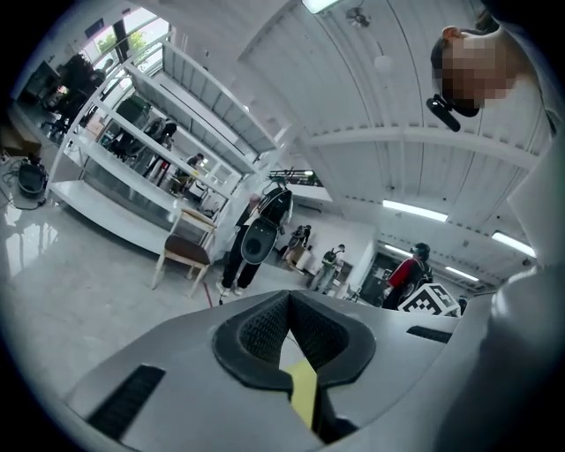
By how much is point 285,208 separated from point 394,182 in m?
2.222

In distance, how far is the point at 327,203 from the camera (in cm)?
469.1

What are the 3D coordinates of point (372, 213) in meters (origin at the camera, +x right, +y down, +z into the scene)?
(2.480, -0.353, 3.453)

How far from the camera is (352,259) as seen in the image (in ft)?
12.761

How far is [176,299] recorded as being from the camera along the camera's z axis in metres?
0.828

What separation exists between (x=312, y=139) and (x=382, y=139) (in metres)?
1.266

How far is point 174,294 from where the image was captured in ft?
2.825

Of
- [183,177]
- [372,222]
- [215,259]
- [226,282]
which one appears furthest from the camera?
[372,222]

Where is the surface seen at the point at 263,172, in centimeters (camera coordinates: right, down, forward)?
(-34.1, -78.1, 187.7)

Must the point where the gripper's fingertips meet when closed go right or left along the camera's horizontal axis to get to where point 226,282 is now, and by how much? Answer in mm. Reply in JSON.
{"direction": "left", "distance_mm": 689}

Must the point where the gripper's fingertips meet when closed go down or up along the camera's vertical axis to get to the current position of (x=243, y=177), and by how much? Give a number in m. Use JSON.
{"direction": "up", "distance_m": 0.768}

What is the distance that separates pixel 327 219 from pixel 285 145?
11.615ft

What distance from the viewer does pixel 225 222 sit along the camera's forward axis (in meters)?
1.729

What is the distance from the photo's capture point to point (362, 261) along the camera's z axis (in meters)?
3.880

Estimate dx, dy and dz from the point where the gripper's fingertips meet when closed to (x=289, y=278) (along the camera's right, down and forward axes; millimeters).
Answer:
(54, 1296, 3142)

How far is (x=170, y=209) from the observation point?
99.4 centimetres

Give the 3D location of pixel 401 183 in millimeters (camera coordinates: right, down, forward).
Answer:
(2118, -784, 1966)

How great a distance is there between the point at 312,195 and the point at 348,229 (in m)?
1.689

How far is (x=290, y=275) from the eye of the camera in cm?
325.9

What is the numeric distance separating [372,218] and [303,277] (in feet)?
9.043

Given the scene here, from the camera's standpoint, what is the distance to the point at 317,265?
441.1 cm

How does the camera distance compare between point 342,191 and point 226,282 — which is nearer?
point 226,282

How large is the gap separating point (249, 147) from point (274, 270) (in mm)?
2412

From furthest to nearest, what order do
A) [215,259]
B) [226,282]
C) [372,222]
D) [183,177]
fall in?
1. [372,222]
2. [183,177]
3. [215,259]
4. [226,282]

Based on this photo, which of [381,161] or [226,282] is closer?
[226,282]

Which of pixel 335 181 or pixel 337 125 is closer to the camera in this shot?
pixel 337 125

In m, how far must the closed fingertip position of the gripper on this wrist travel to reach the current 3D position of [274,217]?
1.330
